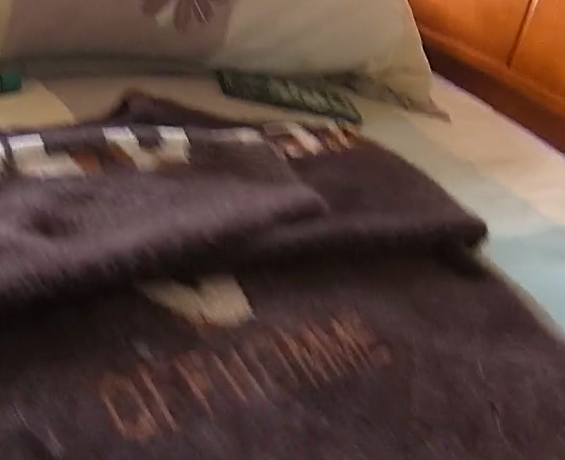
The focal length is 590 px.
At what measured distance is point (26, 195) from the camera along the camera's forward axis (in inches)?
12.42

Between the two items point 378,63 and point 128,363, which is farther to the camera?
point 378,63

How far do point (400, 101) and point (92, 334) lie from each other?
0.614 m

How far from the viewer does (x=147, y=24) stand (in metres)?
0.585

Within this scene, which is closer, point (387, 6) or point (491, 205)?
point (491, 205)

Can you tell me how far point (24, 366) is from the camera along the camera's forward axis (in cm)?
22.4

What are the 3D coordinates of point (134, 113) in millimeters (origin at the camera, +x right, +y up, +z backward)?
(-108, 91, -435)

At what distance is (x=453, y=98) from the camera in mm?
910

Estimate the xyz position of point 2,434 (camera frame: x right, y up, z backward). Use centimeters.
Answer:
(-10.4, -7.4, -19.3)

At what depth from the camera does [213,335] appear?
0.901 feet

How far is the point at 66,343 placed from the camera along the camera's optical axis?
24.2 centimetres

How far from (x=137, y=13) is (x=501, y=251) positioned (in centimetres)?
41.5

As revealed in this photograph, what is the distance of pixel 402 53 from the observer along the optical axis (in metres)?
0.752

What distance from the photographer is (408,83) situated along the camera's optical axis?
2.521 ft

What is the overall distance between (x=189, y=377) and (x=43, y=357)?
0.210 feet

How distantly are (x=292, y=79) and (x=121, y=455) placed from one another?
1.895 ft

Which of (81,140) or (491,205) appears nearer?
(81,140)

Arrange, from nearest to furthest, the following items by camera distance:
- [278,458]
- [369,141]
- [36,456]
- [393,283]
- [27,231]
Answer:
[36,456] → [278,458] → [27,231] → [393,283] → [369,141]

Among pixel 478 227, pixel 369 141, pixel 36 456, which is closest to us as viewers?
pixel 36 456

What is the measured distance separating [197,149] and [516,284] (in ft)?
0.846

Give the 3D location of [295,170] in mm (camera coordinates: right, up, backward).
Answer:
(10, 43, -427)

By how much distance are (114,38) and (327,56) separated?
0.845 ft

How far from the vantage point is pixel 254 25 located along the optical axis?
2.109ft
